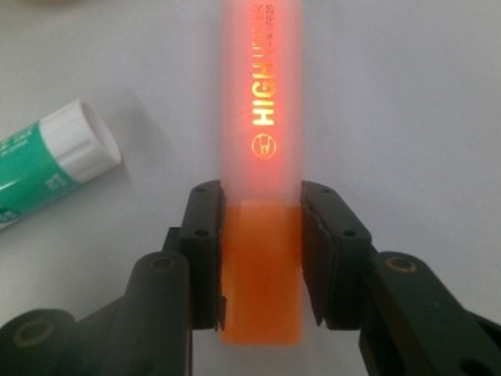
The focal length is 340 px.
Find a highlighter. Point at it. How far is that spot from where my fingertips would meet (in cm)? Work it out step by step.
Where the fingertips would meet: pixel (256, 207), depth ≈ 11.2 cm
Highlighter: pixel (260, 82), depth ≈ 8.2 cm
Forward = object depth - fingertip depth = 8.2 - 11.2 = -3.0 cm
Right of the fingertips ≈ -0.1 cm
Down from the fingertips ≈ -3.2 cm
Straight-line distance = √(forward² + right² + down²) = √((-3.0)² + (-0.1)² + (-3.2)²) = 4.4 cm
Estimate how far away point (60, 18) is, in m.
0.13
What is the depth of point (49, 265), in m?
0.13
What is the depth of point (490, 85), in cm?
12.3
